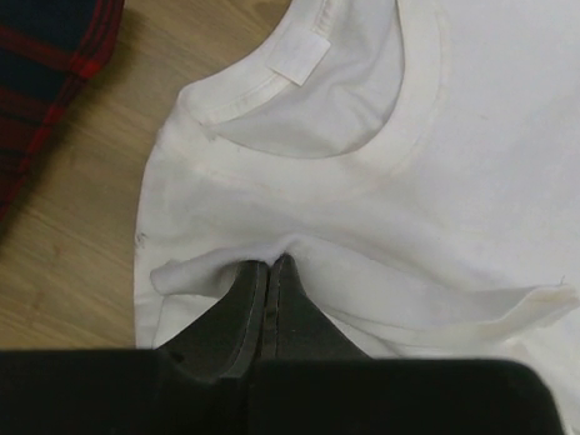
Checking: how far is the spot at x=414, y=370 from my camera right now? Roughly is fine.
3 cm
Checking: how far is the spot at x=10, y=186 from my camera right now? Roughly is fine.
26 cm
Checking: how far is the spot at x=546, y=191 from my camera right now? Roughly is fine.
29 cm
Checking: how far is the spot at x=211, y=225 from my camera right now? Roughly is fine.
26 cm
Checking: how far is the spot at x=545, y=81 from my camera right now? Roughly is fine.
29 cm
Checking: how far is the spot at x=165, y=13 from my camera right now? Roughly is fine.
28 cm
